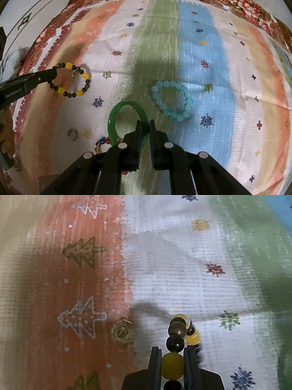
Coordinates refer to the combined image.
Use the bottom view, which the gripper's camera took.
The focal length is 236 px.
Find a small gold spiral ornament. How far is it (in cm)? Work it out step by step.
Position in the image: (123, 332)
Opposite edges: (121, 343), (122, 318)
Size in the image = √((122 - 121)² + (343 - 318)²) = 25 px
Real size ≈ 2.2 cm
Distance from the camera = focal length × real size / size in the image = 236 × 2.2 / 25 = 20.8 cm
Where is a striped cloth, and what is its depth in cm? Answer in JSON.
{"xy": [22, 274], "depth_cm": 19.8}
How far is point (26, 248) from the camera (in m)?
0.211
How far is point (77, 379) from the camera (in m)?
0.169
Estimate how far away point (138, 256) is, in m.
0.232
